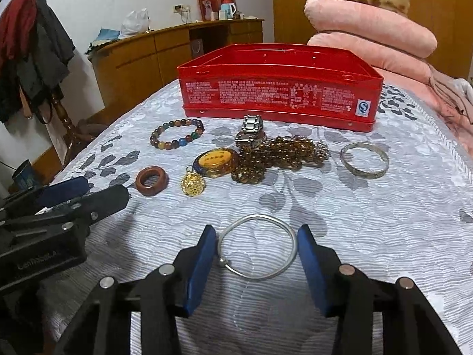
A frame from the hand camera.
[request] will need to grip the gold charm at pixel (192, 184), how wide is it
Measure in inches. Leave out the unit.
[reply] 0.7
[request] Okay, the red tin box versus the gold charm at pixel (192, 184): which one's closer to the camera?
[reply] gold charm
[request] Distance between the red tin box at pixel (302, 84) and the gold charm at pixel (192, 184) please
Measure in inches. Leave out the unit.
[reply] 5.9
